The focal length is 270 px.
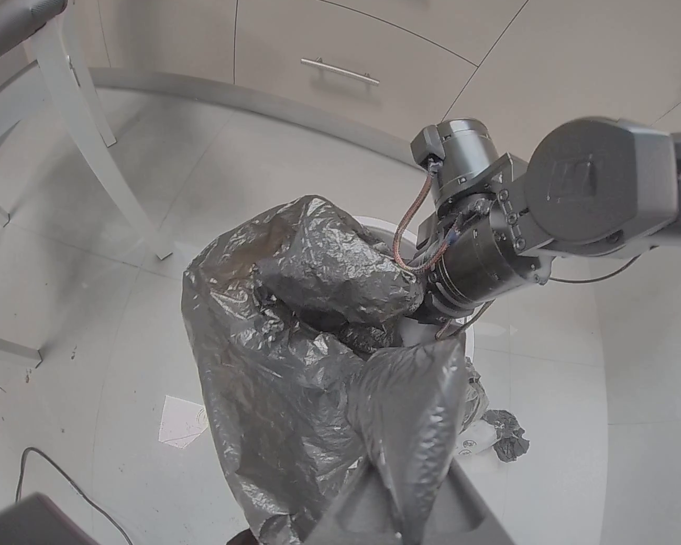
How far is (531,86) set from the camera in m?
0.366

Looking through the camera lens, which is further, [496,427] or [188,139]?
[188,139]

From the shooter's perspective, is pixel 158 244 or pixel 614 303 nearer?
pixel 158 244

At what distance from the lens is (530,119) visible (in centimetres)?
42.5

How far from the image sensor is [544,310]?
0.607m

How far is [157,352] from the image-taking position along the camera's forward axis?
0.416 m

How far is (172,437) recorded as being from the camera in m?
0.367

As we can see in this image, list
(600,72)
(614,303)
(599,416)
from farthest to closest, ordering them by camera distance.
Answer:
(614,303) > (599,416) > (600,72)

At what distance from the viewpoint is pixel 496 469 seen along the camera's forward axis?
1.406ft

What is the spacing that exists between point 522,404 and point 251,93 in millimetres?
963

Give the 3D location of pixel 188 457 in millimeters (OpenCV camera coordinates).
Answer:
(-255, 280, 359)

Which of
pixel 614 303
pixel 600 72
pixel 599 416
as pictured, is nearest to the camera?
pixel 600 72

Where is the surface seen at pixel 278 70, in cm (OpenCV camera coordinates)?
(-14.5, -41.0, 49.4)

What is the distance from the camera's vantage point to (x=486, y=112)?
45.4cm

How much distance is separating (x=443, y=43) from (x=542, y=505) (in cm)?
101.8

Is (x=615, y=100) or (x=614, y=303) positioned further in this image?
(x=614, y=303)

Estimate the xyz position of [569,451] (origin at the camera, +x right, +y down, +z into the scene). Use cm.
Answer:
(57.6, 48.0, 45.8)

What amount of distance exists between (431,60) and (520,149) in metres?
0.286

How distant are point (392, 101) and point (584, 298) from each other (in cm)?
84.5

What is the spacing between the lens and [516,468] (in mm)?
432

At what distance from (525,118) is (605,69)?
19.0 centimetres

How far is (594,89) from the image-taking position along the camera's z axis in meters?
0.306

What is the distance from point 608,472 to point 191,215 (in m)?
1.309
